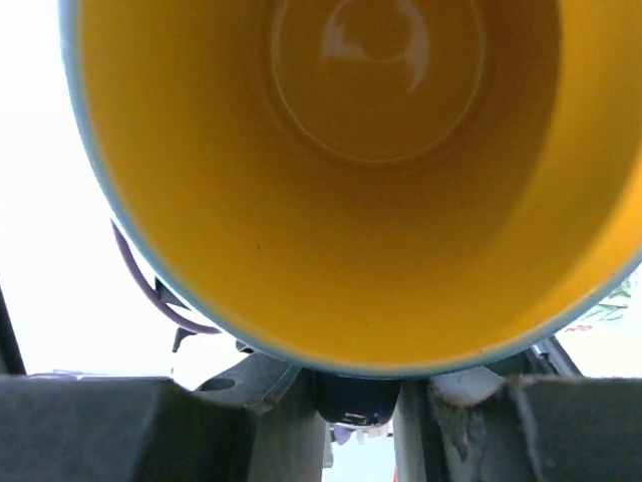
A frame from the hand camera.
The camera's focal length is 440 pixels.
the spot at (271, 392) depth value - 0.068 m.
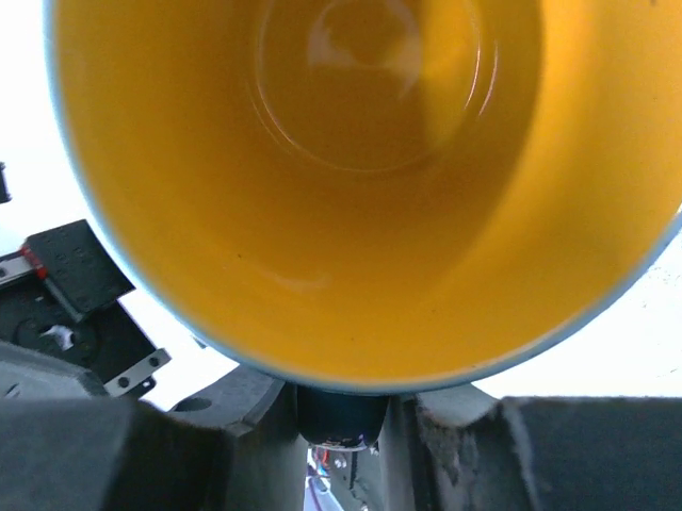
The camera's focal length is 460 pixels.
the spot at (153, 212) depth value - 0.087 m.
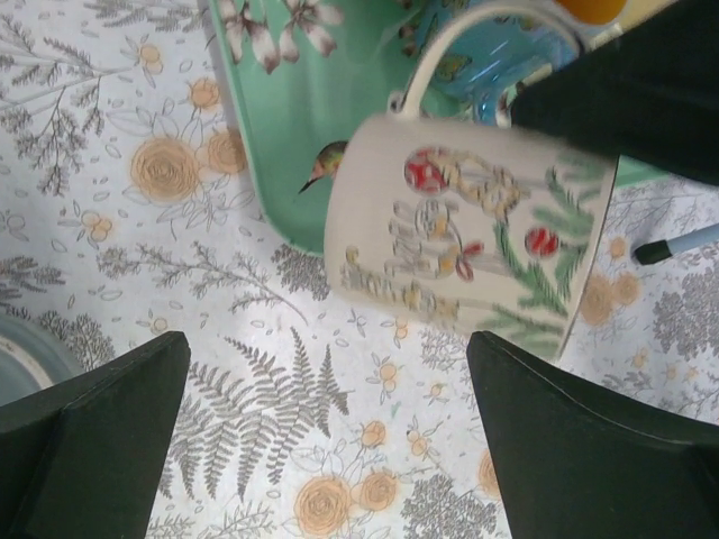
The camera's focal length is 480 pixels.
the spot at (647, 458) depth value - 0.067 m.
